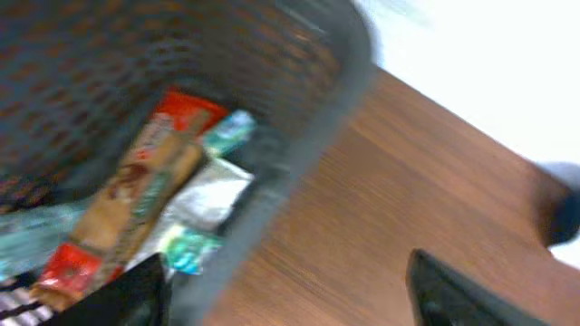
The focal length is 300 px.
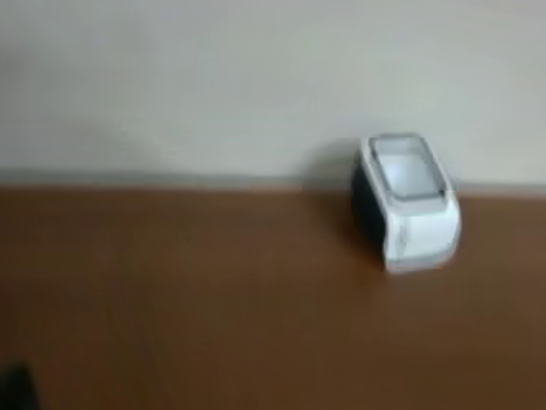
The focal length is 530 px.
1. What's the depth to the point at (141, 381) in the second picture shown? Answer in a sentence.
From the lens, the point at (141, 381) in the second picture shown is about 42.5 centimetres away.
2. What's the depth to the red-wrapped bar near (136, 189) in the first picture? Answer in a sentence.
The z-distance from the camera to the red-wrapped bar near (136, 189) in the first picture is 37.5 centimetres.
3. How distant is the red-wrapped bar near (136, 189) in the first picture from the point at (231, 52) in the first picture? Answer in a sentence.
A straight line from the point at (231, 52) in the first picture to the red-wrapped bar near (136, 189) in the first picture would be 21.3 centimetres long.
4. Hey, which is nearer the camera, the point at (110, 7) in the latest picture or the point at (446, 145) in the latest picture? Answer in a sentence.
Depth-wise, of the point at (110, 7) in the latest picture and the point at (446, 145) in the latest picture, the nearer is the point at (110, 7) in the latest picture.
